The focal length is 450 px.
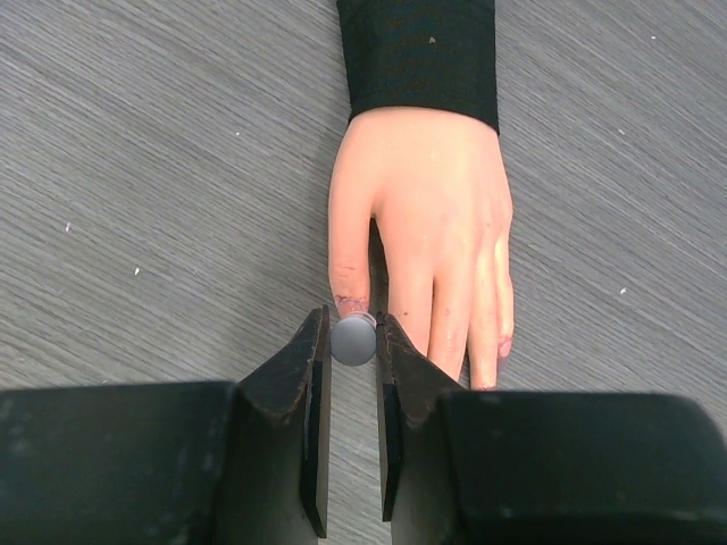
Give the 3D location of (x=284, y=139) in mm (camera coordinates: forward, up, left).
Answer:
(213, 64, 39)

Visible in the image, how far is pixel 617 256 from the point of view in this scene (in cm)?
24.3

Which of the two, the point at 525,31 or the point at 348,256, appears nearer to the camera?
the point at 348,256

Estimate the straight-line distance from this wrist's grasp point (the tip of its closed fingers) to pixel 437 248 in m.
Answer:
0.054

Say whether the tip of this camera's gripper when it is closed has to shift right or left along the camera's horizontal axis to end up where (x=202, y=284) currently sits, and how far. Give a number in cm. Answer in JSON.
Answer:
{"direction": "left", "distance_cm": 7.1}

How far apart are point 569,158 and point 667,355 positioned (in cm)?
12.3

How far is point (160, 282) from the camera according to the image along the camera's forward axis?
19.7cm

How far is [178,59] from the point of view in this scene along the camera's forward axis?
8.11 inches

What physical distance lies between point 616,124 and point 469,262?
140mm

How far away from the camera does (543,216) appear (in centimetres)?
23.6

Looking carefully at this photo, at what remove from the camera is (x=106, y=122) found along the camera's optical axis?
0.649ft

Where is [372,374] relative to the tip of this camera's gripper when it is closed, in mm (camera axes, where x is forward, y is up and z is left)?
(63, -31, -6)

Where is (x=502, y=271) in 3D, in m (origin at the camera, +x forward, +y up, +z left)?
(0.204, 0.000, -0.063)

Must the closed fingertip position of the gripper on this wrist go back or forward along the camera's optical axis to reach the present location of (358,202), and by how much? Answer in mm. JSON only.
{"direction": "forward", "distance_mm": 34}

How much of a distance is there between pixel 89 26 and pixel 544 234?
24.1 centimetres

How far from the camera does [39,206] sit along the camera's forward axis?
190mm

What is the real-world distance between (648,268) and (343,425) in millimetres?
188

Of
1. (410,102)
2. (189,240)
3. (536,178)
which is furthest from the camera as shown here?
(536,178)

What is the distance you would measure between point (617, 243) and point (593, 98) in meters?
0.083

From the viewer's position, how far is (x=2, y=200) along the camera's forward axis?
18.8cm

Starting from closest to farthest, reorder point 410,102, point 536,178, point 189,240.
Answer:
point 410,102 < point 189,240 < point 536,178

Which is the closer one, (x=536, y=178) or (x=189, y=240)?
(x=189, y=240)

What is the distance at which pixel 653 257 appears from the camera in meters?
0.248

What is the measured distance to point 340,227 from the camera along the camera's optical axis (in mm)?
185

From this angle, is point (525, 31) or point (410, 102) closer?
point (410, 102)

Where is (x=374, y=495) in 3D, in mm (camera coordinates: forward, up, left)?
(209, -106, -4)
